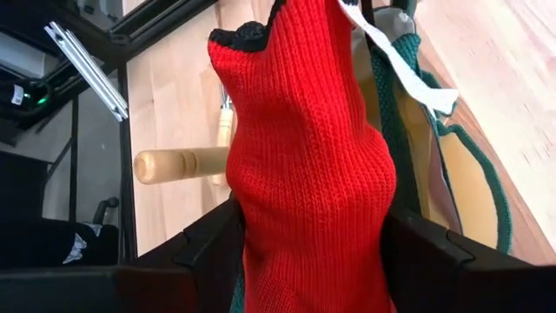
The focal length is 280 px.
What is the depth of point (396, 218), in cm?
8.2
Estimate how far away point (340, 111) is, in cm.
7.5
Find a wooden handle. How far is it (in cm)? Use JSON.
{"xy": [161, 165], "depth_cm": 13.8}
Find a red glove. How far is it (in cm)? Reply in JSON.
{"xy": [311, 173], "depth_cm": 7.6}
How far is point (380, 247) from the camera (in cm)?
9.0
